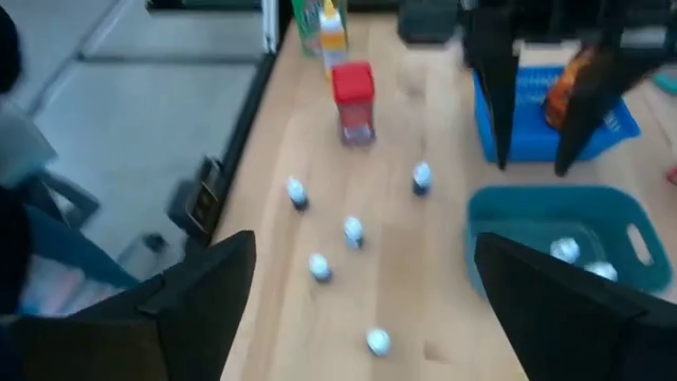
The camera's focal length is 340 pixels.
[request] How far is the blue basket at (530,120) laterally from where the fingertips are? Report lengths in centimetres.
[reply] Right: 24.0 centimetres
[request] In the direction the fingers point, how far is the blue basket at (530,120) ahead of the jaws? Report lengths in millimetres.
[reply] 351 millimetres
